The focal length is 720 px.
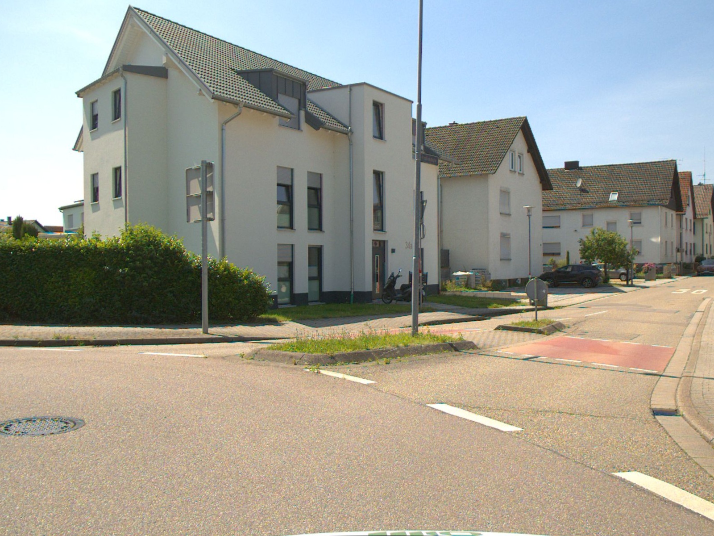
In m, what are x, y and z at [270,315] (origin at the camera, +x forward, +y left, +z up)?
(21.76, 2.59, -1.35)

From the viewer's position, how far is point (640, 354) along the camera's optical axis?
14.5 metres

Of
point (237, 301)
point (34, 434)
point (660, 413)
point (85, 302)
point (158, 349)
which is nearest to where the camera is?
point (34, 434)

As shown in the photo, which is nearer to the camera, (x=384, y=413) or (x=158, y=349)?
(x=384, y=413)

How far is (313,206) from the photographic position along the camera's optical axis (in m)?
29.3

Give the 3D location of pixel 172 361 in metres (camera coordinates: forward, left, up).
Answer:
(11.55, 2.93, -1.41)

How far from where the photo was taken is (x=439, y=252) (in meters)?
38.2

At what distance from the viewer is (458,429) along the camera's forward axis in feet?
22.8

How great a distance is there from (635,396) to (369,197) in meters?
21.2

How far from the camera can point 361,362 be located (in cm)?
1174

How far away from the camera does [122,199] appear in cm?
2741

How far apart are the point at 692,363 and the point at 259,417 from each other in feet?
30.5

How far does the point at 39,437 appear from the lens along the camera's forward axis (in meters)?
6.26

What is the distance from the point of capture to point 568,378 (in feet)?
35.0

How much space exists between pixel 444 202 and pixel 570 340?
97.8 ft

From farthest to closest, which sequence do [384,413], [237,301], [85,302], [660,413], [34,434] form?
[237,301] → [85,302] → [660,413] → [384,413] → [34,434]

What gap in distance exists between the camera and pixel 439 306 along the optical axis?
2877 centimetres

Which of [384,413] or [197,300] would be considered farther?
[197,300]

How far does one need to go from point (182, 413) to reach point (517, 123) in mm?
43559

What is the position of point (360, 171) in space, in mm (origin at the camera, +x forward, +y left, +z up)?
(29514, -155, 3775)

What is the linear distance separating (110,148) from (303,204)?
7671 mm

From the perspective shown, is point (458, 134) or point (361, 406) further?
point (458, 134)

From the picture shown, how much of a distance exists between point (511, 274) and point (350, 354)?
37002 millimetres
